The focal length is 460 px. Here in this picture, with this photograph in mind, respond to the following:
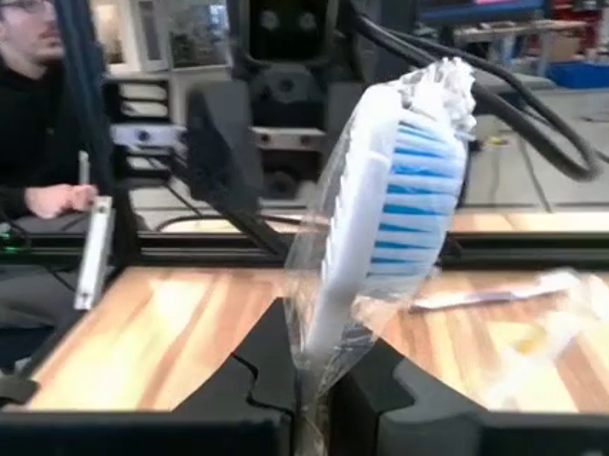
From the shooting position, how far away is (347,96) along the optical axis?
0.21 m

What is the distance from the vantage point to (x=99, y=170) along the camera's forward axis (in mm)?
566

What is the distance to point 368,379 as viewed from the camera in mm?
67

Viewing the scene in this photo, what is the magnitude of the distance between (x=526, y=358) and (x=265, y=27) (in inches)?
14.84

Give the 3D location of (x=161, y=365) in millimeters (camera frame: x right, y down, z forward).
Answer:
(-140, 135, 440)

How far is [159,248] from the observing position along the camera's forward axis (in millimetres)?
636

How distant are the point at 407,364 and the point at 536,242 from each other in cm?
60.5

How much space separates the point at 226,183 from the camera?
19.6 centimetres

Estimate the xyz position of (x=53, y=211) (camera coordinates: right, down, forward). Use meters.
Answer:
(-0.592, -0.039, 1.037)

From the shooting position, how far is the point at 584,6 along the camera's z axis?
5.04 metres

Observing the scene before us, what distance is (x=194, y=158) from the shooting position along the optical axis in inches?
8.42

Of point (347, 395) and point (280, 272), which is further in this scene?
point (280, 272)

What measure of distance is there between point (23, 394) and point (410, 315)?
15.30 inches

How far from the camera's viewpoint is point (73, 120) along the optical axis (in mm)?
1123

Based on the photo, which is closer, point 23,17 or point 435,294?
point 435,294

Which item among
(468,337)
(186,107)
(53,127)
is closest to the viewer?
(186,107)

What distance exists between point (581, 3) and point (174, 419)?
6.19 metres

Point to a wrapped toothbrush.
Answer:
(382, 251)
